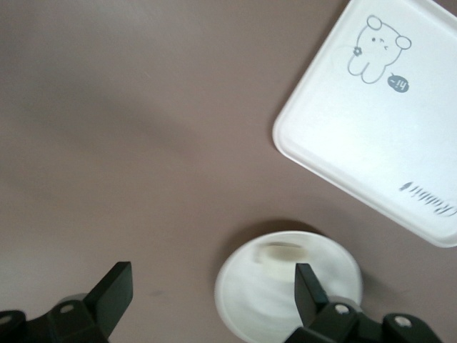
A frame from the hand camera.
how much do i slide the jaws over and up or down so they're lined up on the plate located at (249, 300)
Answer: 1.5 inches to the right; 5.7 inches down
Work out how far the plate located at (249, 300) is from the camera's viewpoint.
Answer: 16.0 inches
